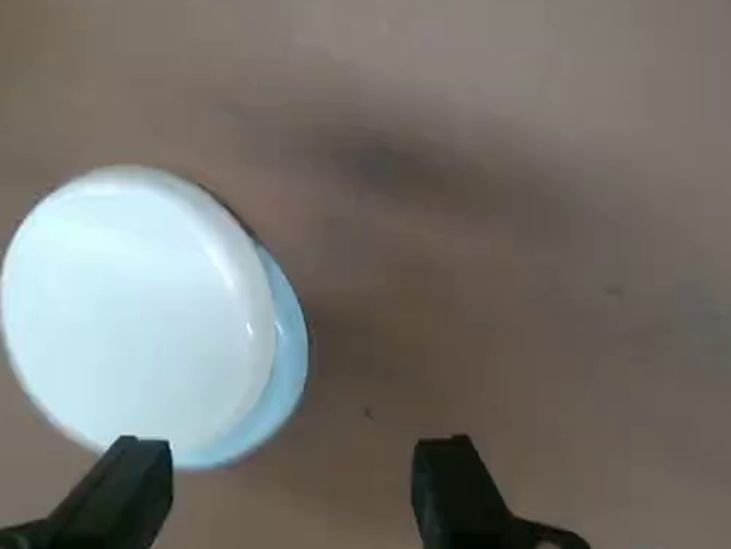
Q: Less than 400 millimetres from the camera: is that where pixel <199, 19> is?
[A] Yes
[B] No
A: [A] Yes
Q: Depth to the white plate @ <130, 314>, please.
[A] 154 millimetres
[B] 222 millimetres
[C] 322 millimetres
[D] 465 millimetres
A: [C] 322 millimetres
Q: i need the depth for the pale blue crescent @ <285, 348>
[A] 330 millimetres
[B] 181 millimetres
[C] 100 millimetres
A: [A] 330 millimetres
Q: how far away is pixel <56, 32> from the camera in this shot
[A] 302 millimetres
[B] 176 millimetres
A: [A] 302 millimetres
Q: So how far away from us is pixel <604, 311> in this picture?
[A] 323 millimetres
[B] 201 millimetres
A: [A] 323 millimetres
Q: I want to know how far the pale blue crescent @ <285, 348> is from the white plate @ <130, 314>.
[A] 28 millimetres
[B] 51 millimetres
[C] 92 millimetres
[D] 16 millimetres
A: [C] 92 millimetres
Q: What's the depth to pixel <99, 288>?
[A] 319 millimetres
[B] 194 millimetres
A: [A] 319 millimetres
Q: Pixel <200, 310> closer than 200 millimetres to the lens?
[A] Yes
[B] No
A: [B] No
